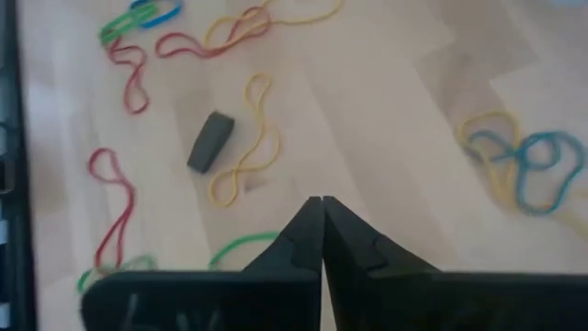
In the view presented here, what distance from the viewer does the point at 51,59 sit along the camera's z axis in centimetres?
37.9

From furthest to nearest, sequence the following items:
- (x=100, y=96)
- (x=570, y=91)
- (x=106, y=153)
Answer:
(x=100, y=96)
(x=106, y=153)
(x=570, y=91)

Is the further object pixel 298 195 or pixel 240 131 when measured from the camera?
pixel 240 131

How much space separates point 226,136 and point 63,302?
221 millimetres

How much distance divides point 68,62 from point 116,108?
11.1 cm

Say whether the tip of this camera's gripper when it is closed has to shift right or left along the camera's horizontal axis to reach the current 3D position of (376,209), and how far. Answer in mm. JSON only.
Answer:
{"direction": "right", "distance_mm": 60}

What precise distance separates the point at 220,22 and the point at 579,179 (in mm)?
361

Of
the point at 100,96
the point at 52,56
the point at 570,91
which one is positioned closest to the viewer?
the point at 570,91

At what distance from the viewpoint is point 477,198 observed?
9.26 inches

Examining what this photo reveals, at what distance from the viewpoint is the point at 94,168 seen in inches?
12.53

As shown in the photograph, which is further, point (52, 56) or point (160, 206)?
point (52, 56)

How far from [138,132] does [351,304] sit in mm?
311

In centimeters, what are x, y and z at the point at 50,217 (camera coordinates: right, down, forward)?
(-25.4, 5.7, 31.3)

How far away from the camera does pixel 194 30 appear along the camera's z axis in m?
0.342

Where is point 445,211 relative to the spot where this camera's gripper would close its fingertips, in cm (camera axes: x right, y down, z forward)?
(11.2, 1.9, 12.8)

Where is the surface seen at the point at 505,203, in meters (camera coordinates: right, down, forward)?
(0.166, 0.031, 0.230)

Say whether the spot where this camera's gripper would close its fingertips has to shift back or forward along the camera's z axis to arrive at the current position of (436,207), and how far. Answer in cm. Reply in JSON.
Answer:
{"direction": "forward", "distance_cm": 13.0}

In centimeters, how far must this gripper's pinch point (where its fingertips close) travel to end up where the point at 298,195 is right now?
15.7

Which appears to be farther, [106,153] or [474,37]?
[106,153]

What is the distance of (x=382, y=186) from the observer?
9.94 inches

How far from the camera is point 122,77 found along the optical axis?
34.5 cm

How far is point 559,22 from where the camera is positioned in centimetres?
25.9

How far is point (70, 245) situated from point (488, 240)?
38.0 centimetres

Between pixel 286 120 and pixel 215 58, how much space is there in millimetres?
113

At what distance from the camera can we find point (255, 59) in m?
0.314

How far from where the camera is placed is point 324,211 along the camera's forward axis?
0.099m

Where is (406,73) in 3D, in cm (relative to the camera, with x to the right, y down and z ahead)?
(10.6, -8.4, 27.6)
